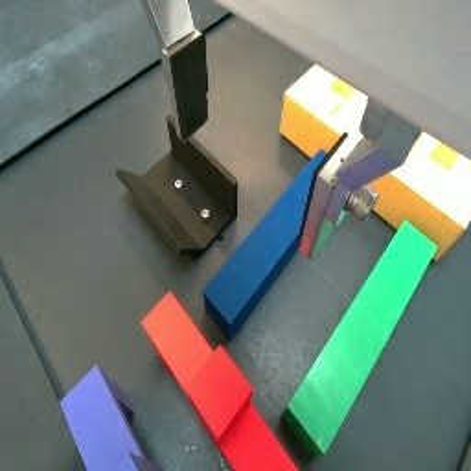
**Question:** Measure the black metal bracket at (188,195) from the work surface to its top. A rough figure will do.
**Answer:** about 5 centimetres

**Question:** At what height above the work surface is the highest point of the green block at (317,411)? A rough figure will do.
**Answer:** about 4 centimetres

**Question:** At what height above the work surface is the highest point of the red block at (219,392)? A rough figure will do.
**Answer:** about 10 centimetres

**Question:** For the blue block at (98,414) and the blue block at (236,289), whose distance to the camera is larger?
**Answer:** the blue block at (236,289)

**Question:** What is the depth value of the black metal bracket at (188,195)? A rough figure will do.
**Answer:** about 36 centimetres

